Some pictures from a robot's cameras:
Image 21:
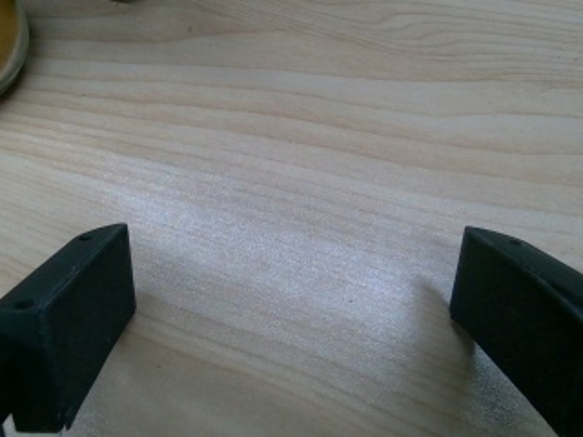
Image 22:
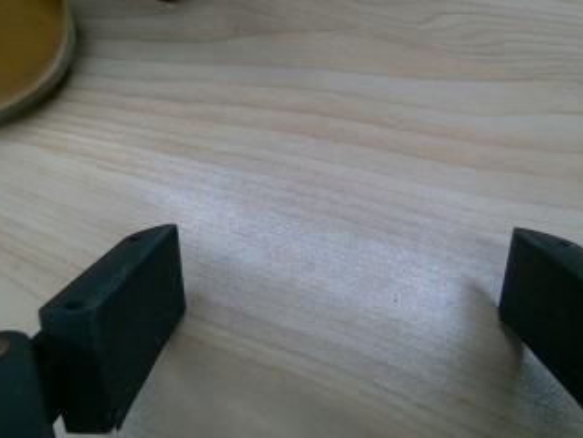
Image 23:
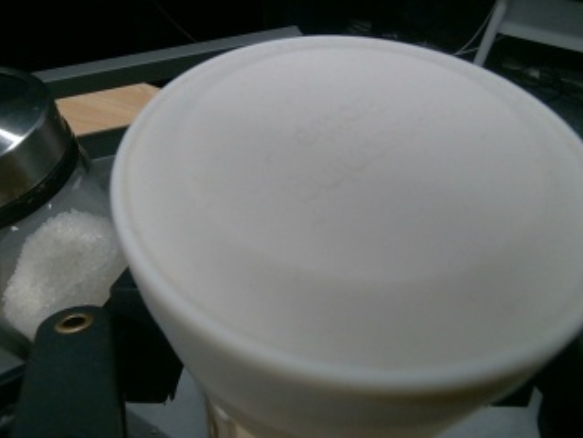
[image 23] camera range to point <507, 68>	183 centimeters
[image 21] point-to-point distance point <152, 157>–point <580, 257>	11 centimeters
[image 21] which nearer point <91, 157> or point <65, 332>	point <65, 332>
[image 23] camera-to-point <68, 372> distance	6 centimeters
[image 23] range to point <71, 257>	12 centimeters
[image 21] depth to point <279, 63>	12 centimeters
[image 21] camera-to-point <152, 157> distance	10 centimeters
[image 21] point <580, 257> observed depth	10 centimeters
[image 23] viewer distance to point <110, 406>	6 centimeters
